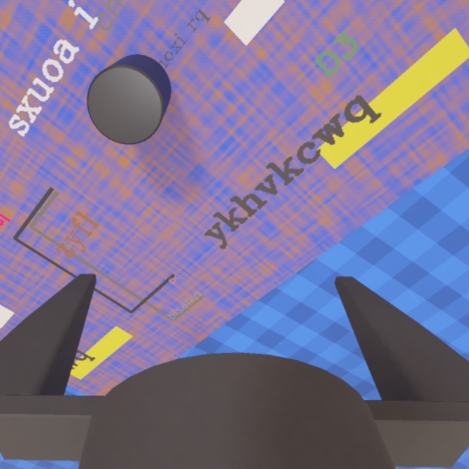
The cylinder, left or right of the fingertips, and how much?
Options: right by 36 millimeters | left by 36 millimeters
left by 36 millimeters
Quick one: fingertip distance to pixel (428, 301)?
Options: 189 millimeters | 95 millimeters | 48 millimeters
189 millimeters
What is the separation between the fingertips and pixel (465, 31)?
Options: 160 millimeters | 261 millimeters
160 millimeters
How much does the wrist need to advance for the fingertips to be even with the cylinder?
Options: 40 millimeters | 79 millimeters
40 millimeters
